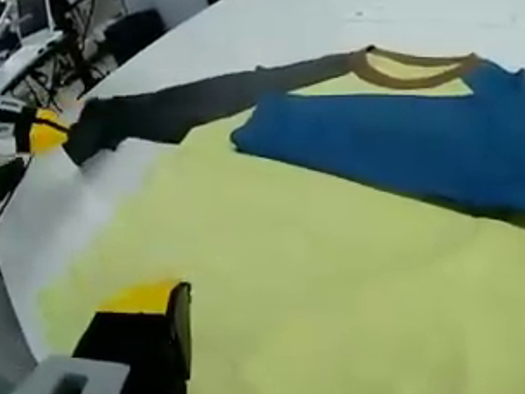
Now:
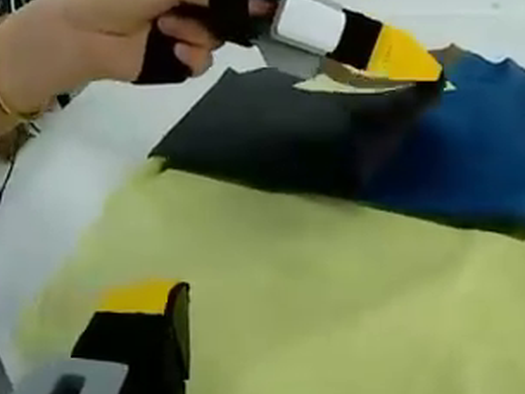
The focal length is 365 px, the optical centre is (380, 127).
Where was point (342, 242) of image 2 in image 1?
[357, 223]
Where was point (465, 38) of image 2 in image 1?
[484, 48]
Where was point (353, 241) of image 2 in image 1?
[367, 222]
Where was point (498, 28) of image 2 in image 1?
[515, 38]
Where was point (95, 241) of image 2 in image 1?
[117, 213]
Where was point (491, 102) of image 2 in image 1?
[502, 105]
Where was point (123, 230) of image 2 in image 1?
[146, 204]
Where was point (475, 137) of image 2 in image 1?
[485, 135]
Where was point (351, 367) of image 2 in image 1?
[358, 335]
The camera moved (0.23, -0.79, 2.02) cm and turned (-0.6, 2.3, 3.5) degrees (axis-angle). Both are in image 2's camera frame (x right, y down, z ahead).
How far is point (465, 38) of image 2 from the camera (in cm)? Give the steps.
In image 1: (484, 48)
Lens distortion: small
Without the rotation = (484, 48) rotated by (0.6, -2.3, -3.5) degrees = (463, 39)
Disparity in x = 463 - 465 = -2 px, too small to triangulate
Depth by eye: about 37.2 cm
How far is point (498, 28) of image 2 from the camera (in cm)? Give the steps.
In image 1: (515, 38)
Lens distortion: too large to triangulate
Depth by eye: about 37.9 cm
